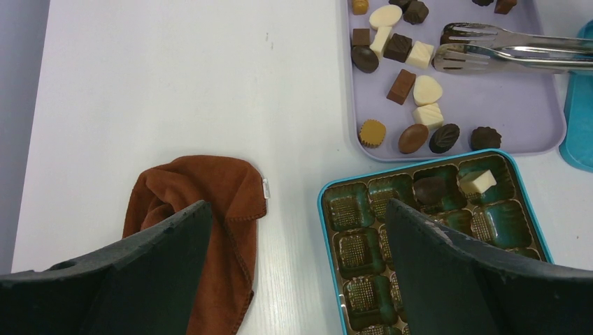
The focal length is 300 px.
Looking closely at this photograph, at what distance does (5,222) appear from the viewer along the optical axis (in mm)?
384

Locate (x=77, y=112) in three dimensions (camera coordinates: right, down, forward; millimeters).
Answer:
(-299, -75, 401)

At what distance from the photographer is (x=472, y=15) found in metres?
0.366

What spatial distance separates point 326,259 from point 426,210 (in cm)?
11.4

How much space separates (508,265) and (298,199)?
274 millimetres

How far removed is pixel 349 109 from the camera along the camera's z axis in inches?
14.03

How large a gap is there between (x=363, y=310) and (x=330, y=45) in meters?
0.307

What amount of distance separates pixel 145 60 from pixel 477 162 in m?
0.423

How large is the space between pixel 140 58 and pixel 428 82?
0.372 meters

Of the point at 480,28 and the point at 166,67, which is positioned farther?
the point at 166,67

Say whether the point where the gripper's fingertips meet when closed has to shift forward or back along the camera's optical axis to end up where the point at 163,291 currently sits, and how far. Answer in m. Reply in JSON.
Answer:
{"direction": "back", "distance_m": 0.054}

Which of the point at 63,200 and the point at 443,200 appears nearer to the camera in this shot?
the point at 443,200

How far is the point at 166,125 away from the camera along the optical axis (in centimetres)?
38.0

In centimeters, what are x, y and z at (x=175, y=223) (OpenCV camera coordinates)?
(-4.5, 2.0, 10.8)

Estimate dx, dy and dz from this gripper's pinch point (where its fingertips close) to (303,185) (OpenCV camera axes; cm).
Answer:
(0.4, 0.0, 19.2)

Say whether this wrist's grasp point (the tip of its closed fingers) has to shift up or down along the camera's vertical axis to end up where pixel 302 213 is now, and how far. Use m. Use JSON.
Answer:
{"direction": "down", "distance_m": 0.032}

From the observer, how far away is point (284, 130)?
0.360 metres

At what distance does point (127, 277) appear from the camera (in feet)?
0.249

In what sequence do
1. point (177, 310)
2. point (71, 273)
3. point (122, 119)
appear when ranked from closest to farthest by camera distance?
point (71, 273), point (177, 310), point (122, 119)

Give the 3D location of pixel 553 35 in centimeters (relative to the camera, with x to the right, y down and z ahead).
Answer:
(29.6, -15.7, 35.1)

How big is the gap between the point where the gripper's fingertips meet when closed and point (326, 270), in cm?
19.2

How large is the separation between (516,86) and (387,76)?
14.3 centimetres

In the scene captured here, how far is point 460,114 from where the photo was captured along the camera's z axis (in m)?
0.338

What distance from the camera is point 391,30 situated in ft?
1.177

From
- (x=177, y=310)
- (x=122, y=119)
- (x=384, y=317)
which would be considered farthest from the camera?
(x=122, y=119)

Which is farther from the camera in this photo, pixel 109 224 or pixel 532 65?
pixel 109 224

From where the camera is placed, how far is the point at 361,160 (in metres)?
0.341
